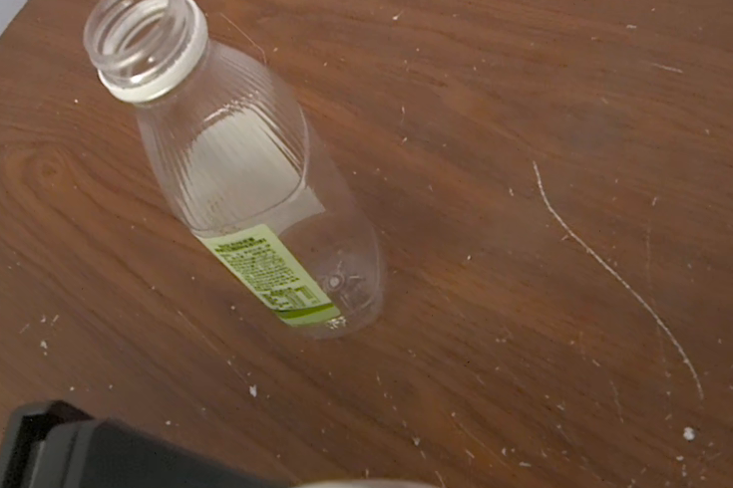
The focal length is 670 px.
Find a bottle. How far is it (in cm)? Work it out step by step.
Location: (251, 183)
Endpoints: (167, 200), (305, 117)
Size in the image = √((305 - 167)² + (200 - 117)²) = 161 px
Actual size ≈ 6.4 cm
Depth = focal length × actual size / size in the image = 670 × 6.4 / 161 = 26.6 cm
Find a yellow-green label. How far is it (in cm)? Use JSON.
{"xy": [251, 249], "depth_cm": 28.6}
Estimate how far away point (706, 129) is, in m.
0.350
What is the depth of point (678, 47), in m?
0.377
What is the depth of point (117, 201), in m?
0.483
